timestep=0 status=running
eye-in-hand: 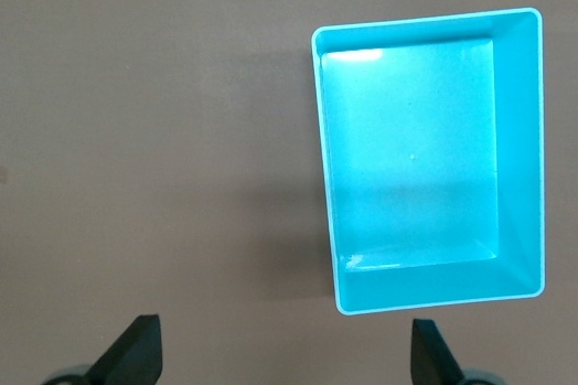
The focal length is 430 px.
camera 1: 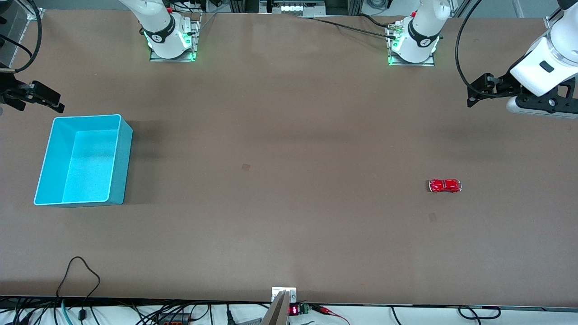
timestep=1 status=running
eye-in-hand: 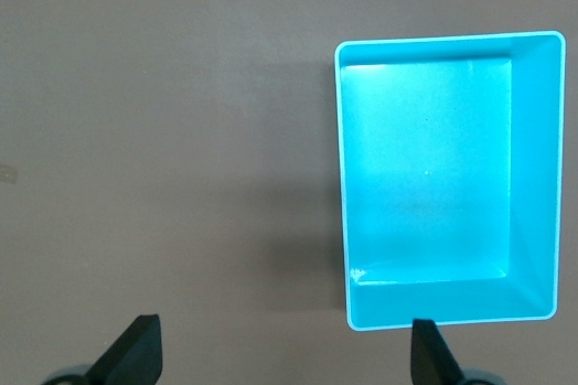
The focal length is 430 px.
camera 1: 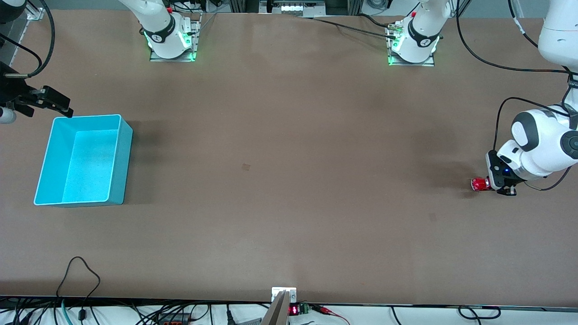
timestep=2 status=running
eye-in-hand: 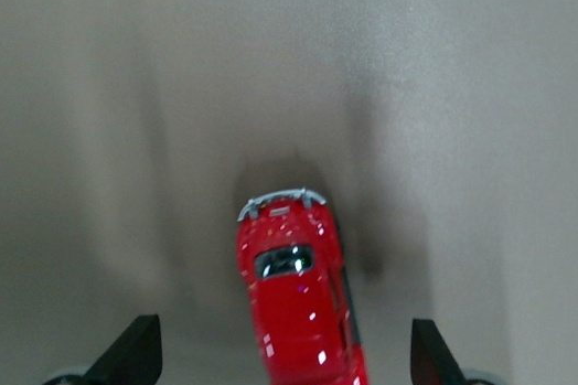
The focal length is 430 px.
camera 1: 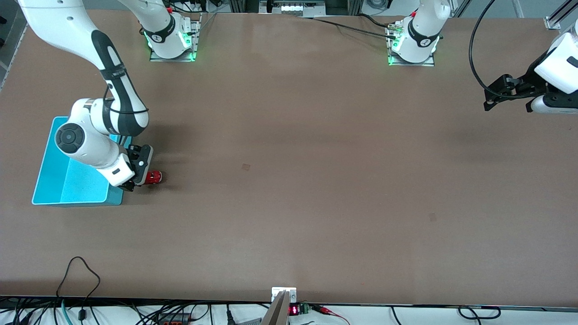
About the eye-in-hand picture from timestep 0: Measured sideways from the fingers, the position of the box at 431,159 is 16 centimeters right.
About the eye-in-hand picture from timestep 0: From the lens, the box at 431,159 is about 56 centimeters away.
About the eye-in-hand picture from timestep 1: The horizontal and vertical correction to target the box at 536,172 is 27 centimeters right and 2 centimeters up.
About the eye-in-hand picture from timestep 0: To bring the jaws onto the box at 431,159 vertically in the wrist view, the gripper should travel 3 centimeters up.
